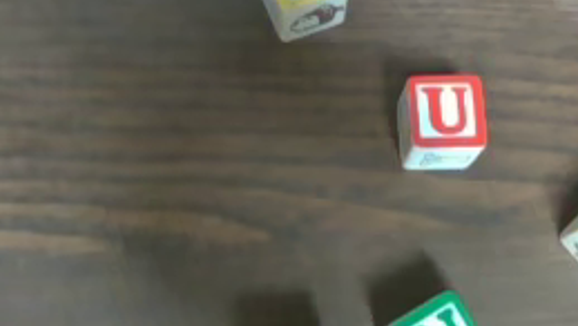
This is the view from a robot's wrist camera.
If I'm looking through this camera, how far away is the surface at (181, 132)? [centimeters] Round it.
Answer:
Approx. 31 centimeters.
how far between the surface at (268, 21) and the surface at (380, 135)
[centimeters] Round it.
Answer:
Approx. 7 centimeters.
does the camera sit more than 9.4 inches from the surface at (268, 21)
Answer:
Yep.
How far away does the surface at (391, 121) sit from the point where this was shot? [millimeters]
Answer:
Approx. 314 millimeters.
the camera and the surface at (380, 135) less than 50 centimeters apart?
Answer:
Yep.
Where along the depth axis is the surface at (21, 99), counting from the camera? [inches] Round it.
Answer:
Approx. 12 inches.
